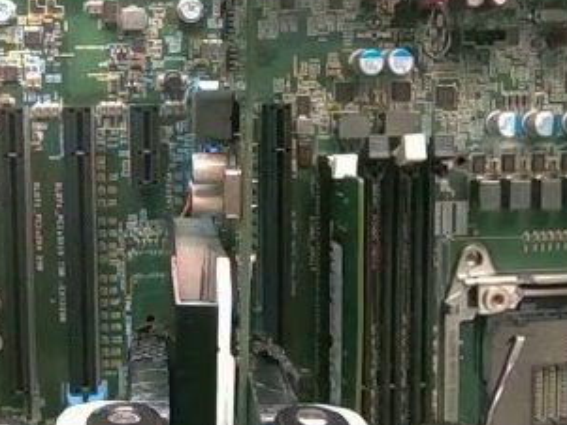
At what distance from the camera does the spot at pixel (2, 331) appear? About 23.0 cm.
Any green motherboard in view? yes
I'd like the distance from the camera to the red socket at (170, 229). The camera can't see the red socket from here.
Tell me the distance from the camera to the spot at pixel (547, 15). 24.9 cm from the camera.
